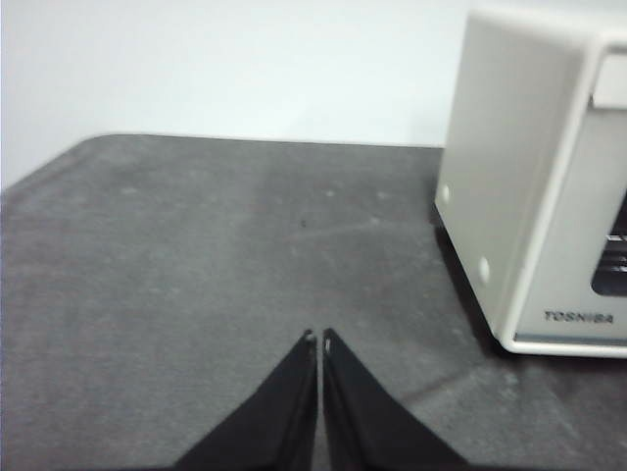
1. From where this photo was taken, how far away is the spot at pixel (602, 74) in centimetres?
19.6 cm
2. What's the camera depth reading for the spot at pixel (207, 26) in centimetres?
62.6 cm
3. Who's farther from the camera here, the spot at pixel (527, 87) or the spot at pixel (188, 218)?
The spot at pixel (188, 218)
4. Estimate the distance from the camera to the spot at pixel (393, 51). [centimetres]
63.9 cm
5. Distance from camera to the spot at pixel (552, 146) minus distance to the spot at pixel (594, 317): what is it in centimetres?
-4.9 cm
